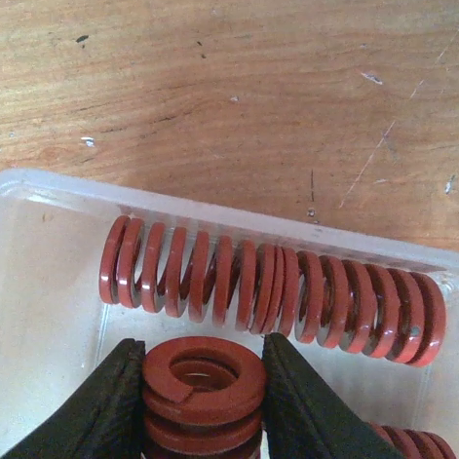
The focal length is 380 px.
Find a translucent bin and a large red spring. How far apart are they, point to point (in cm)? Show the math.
Translucent bin: at (15, 281), depth ≈ 8.8 cm
Large red spring: at (378, 312), depth ≈ 11.1 cm
Gap across the image ≈ 9.7 cm
Depth gap = 11.1 − 8.8 = 2.3 cm
Distance = √(gap across the image² + depth gap²) = √(9.7² + 2.3²) = 10.0 cm
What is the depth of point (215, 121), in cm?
14.2
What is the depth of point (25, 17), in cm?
14.5
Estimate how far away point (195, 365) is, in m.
0.094
